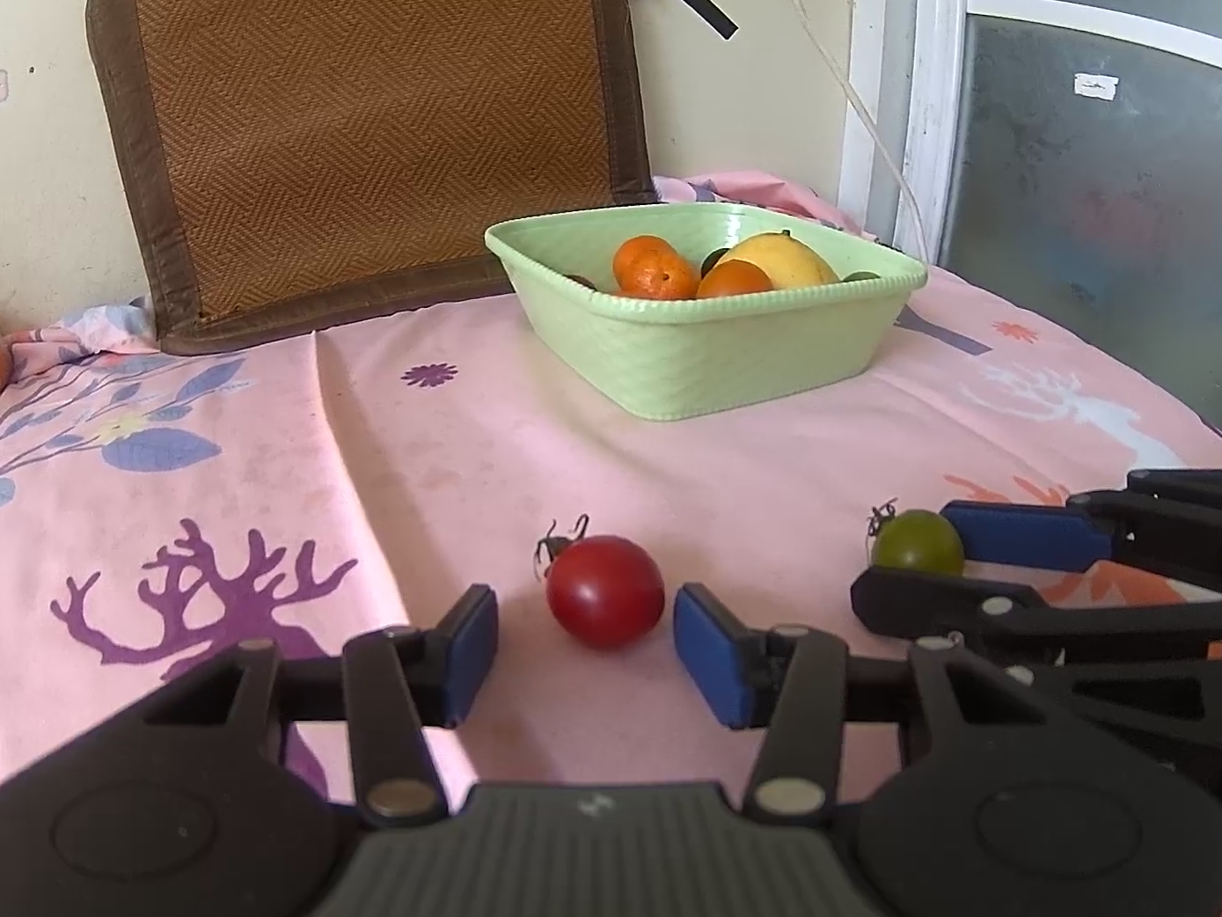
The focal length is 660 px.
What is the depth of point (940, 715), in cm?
7.1
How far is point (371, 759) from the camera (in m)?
0.07
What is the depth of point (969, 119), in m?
0.47
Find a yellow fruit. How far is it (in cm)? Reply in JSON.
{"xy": [781, 259], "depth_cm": 25.4}
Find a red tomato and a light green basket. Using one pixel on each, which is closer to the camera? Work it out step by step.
Red tomato: pixel (605, 590), depth: about 14.9 cm
Light green basket: pixel (702, 349), depth: about 22.8 cm
Depths: 14.9 < 22.8
Answer: red tomato
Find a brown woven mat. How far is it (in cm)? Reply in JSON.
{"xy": [376, 99], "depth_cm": 38.7}
